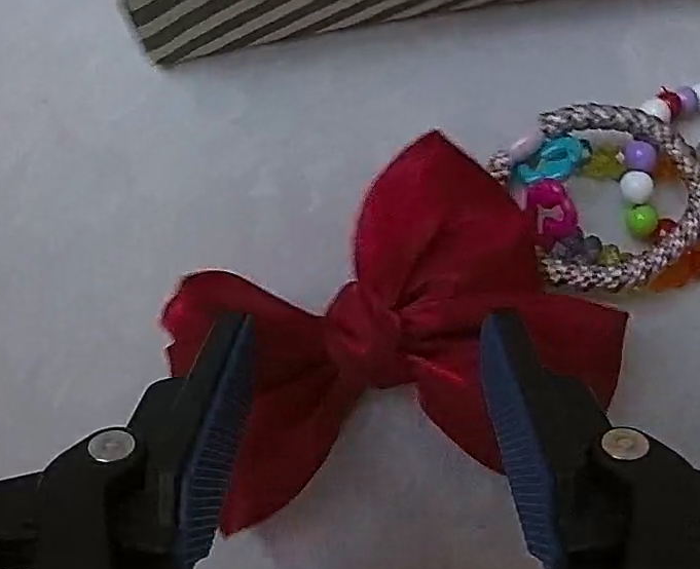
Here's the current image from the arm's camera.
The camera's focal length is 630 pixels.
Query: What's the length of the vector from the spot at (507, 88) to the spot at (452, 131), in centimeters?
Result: 2.3 centimeters
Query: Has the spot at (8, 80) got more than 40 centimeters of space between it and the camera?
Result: no
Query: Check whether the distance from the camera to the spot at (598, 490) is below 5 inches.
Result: yes
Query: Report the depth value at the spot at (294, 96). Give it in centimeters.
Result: 17.3 centimeters
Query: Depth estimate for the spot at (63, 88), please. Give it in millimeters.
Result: 169 millimeters
